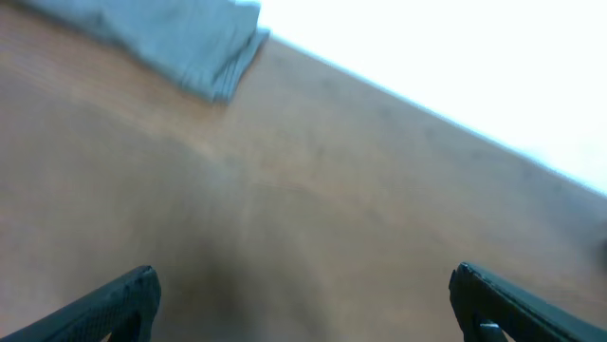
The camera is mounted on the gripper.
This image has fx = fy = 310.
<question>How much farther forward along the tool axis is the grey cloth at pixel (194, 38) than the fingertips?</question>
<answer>32.5 cm</answer>
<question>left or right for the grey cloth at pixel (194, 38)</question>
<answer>left</answer>
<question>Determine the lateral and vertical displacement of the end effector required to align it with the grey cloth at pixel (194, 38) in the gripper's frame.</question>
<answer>13.2 cm left / 5.4 cm up</answer>
